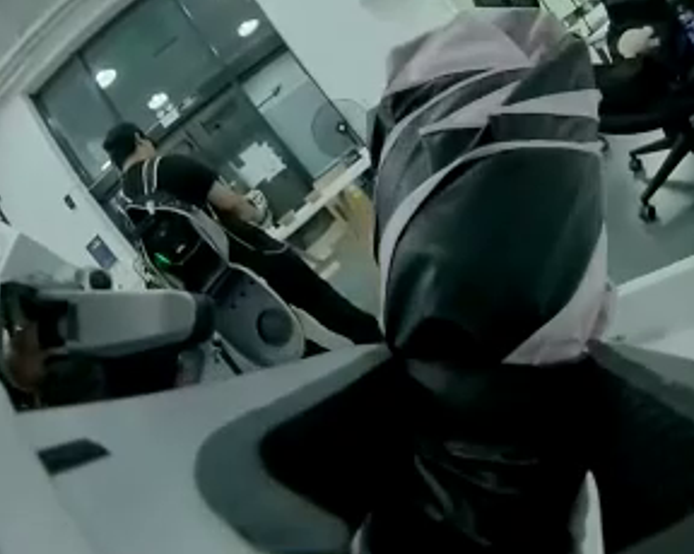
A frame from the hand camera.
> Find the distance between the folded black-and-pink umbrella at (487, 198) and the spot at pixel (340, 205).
roughly 4.15 metres
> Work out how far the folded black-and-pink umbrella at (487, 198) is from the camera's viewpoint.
The folded black-and-pink umbrella at (487, 198) sits about 0.08 metres away.
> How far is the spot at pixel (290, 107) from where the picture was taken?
The depth is 4.75 metres.
